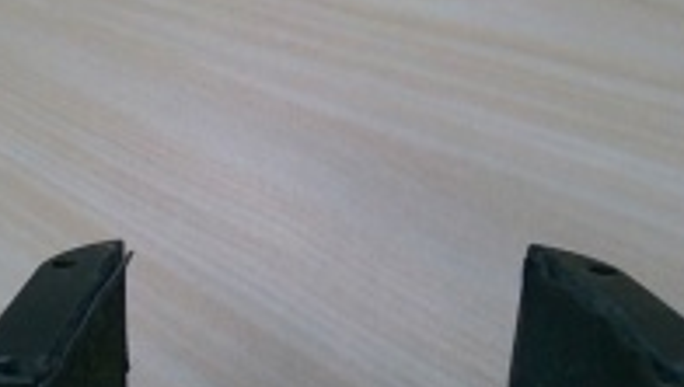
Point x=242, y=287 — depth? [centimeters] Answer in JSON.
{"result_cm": 16.0}
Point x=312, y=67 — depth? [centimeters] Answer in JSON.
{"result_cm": 19.3}
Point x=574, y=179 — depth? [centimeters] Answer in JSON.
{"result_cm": 16.4}
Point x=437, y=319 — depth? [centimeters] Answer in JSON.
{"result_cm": 15.1}
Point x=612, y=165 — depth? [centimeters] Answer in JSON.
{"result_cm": 16.5}
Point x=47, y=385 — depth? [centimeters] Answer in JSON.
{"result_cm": 6.5}
